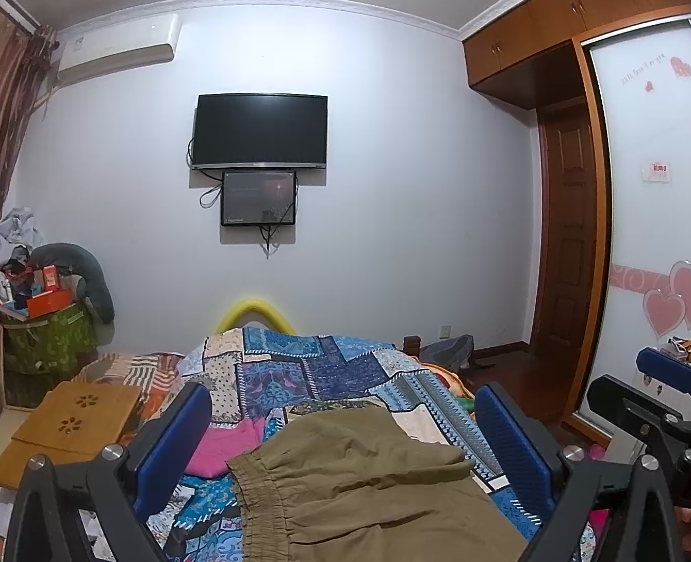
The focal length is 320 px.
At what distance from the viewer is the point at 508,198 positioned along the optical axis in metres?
2.161

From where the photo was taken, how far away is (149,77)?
1.330m

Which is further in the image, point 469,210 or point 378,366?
point 469,210

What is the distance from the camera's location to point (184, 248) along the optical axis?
157.4 cm

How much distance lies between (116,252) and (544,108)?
10.628 feet

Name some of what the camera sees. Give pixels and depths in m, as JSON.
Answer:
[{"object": "crumpled pink garment", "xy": [223, 447], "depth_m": 0.563}, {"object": "olive-brown elastic-waist pants", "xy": [367, 510], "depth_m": 0.319}]

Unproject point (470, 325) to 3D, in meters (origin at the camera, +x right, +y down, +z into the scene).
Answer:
(0.935, 0.330, 2.230)

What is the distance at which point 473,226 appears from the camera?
2.094 metres

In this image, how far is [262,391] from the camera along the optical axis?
80.0cm

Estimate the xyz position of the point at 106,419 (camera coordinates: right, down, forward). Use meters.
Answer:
(-0.622, 0.351, 0.587)

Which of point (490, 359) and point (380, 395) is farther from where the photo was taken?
point (490, 359)

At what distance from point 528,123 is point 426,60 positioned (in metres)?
1.063

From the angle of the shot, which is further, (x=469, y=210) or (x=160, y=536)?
(x=469, y=210)

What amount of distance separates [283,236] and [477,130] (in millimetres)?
1588

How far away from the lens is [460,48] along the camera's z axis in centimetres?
185.0

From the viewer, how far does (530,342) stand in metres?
2.345

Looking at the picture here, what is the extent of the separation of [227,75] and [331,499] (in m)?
1.988

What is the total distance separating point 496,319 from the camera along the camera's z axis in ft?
7.574
